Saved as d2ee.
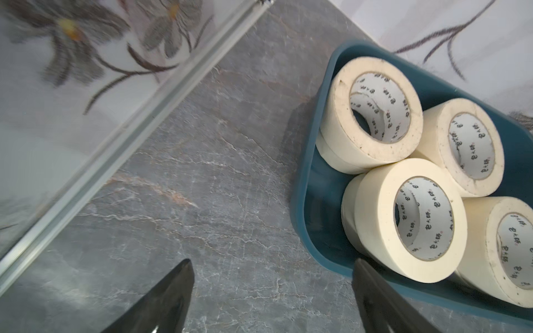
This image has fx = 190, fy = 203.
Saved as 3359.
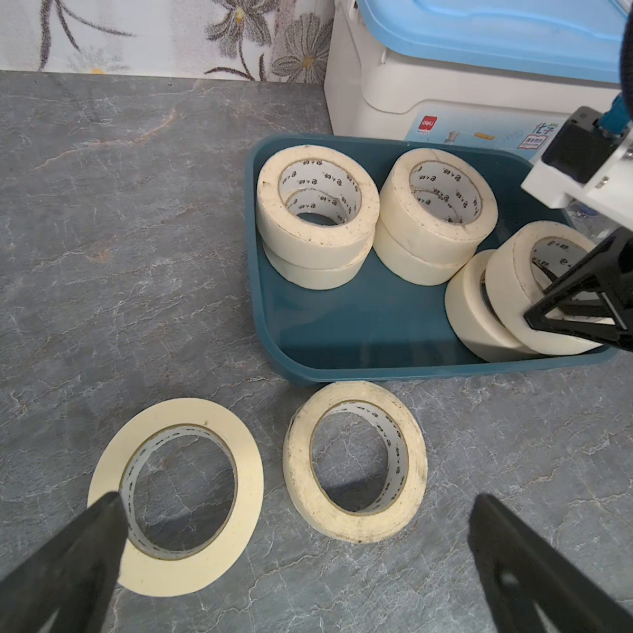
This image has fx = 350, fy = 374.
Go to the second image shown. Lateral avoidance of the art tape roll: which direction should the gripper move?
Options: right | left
right
